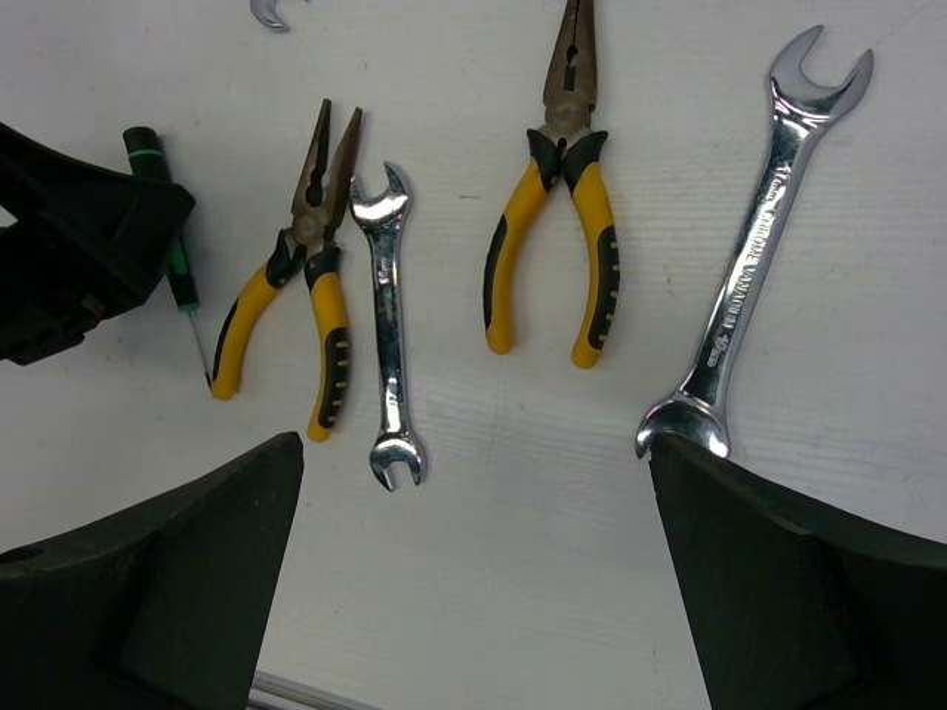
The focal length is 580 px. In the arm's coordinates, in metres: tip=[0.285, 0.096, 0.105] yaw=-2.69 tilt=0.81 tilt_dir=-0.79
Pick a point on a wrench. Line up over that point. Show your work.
Wrench: at (379, 215)
Spot straight below the gripper: (561, 389)
Offset right in the image ≈ -0.086 m
Offset up in the image ≈ 0.081 m
Image right, in the arm's axes = (cos(yaw), sin(yaw)) = (cos(-2.69), sin(-2.69)) = (-0.900, -0.436)
Image up, in the arm's axes = (-sin(yaw), cos(yaw)) = (0.436, -0.900)
Move = offset right * image right + offset up * image up = -0.086 * (-0.900, -0.436) + 0.081 * (0.436, -0.900) = (0.113, -0.035) m
Target = tip + move = (0.285, 0.096) + (0.113, -0.035) = (0.398, 0.061) m
Distance to move = sqrt(0.113^2 + (-0.035)^2) = 0.118 m
Lined up before the move (within 0.02 m)? 0.118 >= 0.02, so no
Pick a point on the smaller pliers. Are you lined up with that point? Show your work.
Smaller pliers: at (320, 207)
Spot straight below the gripper: (561, 389)
Offset right in the image ≈ -0.114 m
Offset up in the image ≈ 0.084 m
Image right, in the arm's axes = (cos(yaw), sin(yaw)) = (cos(-2.69), sin(-2.69)) = (-0.900, -0.436)
Image up, in the arm's axes = (-sin(yaw), cos(yaw)) = (0.436, -0.900)
Move = offset right * image right + offset up * image up = -0.114 * (-0.900, -0.436) + 0.084 * (0.436, -0.900) = (0.139, -0.026) m
Target = tip + move = (0.285, 0.096) + (0.139, -0.026) = (0.424, 0.070) m
Distance to move = sqrt(0.139^2 + (-0.026)^2) = 0.141 m
Lined up (within 0.02 m)? 0.141 >= 0.02, so no
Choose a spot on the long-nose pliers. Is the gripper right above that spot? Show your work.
Long-nose pliers: at (564, 147)
Spot straight below the gripper: (561, 389)
Offset right in the image ≈ 0.002 m
Offset up in the image ≈ 0.103 m
Image right, in the arm's axes = (cos(yaw), sin(yaw)) = (cos(-2.69), sin(-2.69)) = (-0.900, -0.436)
Image up, in the arm's axes = (-sin(yaw), cos(yaw)) = (0.436, -0.900)
Move = offset right * image right + offset up * image up = 0.002 * (-0.900, -0.436) + 0.103 * (0.436, -0.900) = (0.043, -0.094) m
Target = tip + move = (0.285, 0.096) + (0.043, -0.094) = (0.328, 0.002) m
Distance to move = sqrt(0.043^2 + (-0.094)^2) = 0.103 m
Lined up (within 0.02 m)? 0.103 >= 0.02, so no
